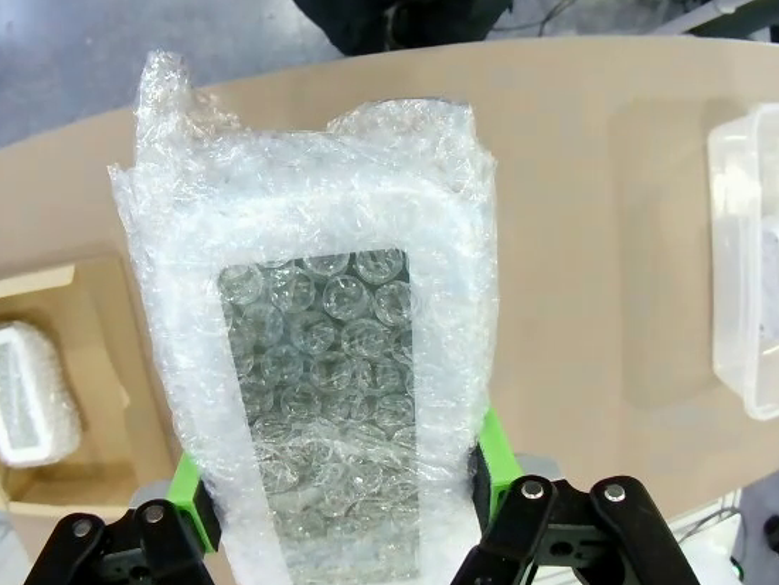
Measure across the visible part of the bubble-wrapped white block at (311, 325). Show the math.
Real span ≈ 7.9 cm
Edge pixels: (150, 328), (494, 323)
Apparent span = √((494 - 150)² + (328 - 323)²) = 344 px
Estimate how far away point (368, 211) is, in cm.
10.2
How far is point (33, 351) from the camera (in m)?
0.443
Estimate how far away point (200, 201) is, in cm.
10.1
